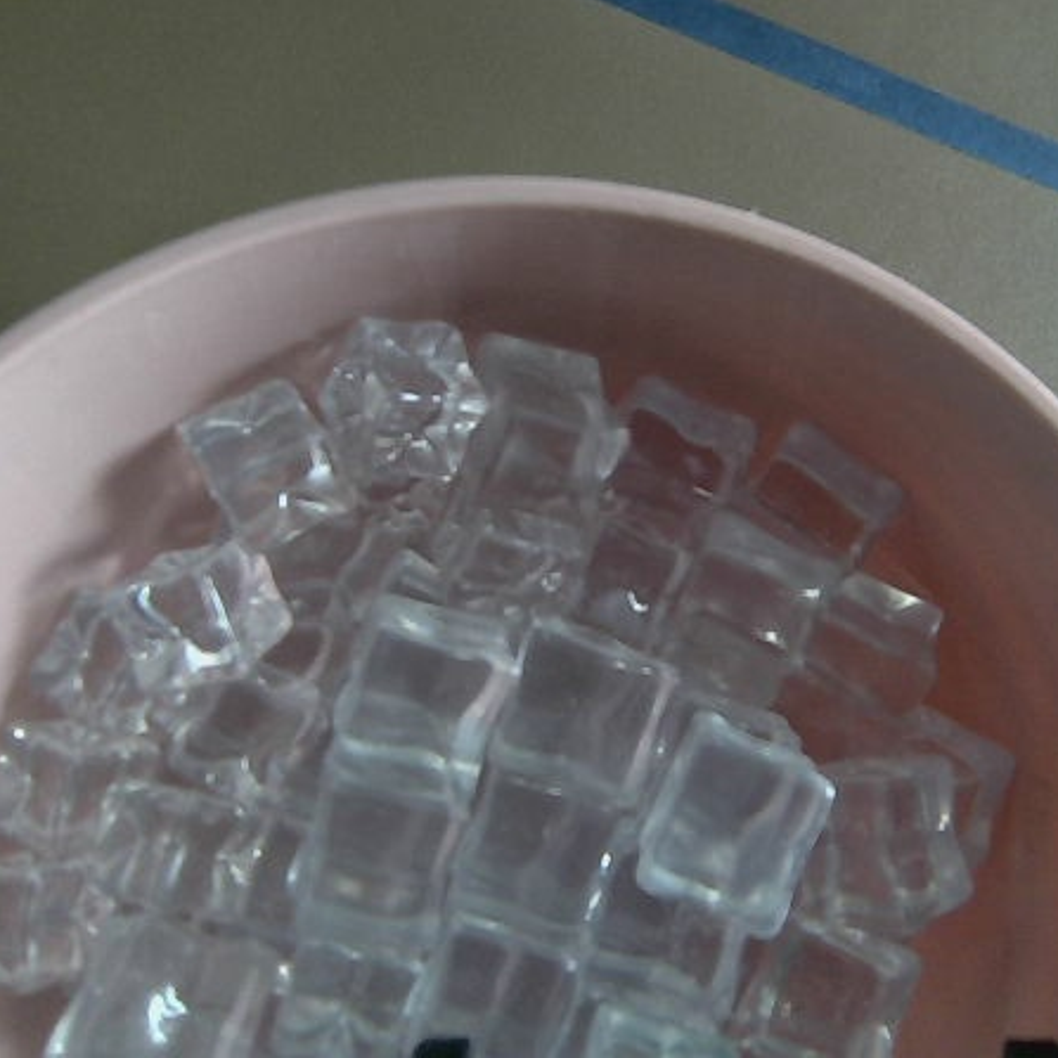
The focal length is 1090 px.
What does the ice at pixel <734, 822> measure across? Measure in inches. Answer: About 1.0 inches
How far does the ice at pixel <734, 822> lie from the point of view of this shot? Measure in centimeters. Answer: About 17.8 centimeters
